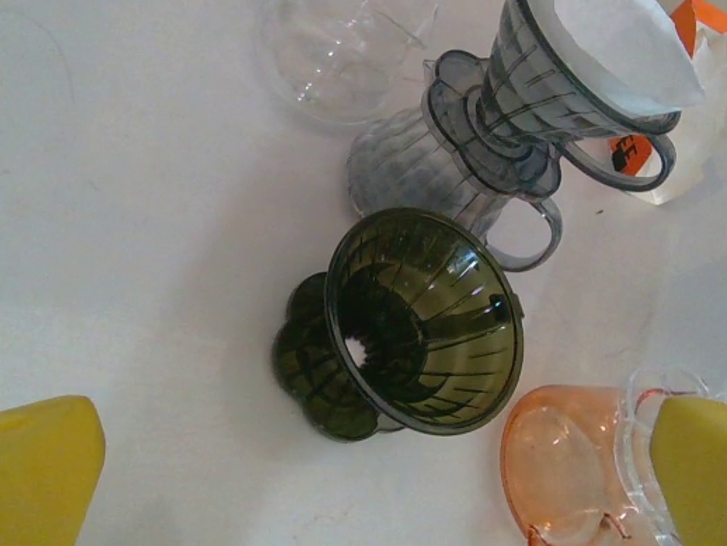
Question: If the grey dripper @ (x=536, y=80) and the dark green dripper @ (x=413, y=324) exchange spots in this image, where does the dark green dripper @ (x=413, y=324) sit relative to the grey dripper @ (x=536, y=80), right or left?
Answer: right

Question: If you extend the line from the dark green dripper @ (x=413, y=324) through the white paper coffee filter @ (x=609, y=17) beyond the white paper coffee filter @ (x=609, y=17), does it keep heading left or right horizontally?
Answer: right

Question: Hit the white paper coffee filter @ (x=609, y=17) from its left side, as seen in the image: would it move toward the picture's middle?
Answer: no

